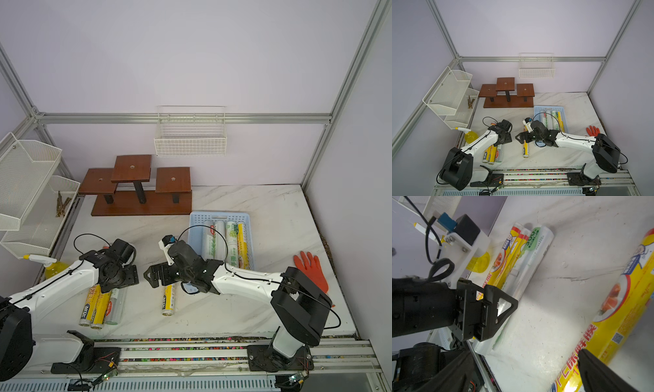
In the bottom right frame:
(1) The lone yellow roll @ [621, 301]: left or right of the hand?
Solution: Should be right.
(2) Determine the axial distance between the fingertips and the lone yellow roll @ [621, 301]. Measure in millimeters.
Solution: 54 mm in the pointing direction.
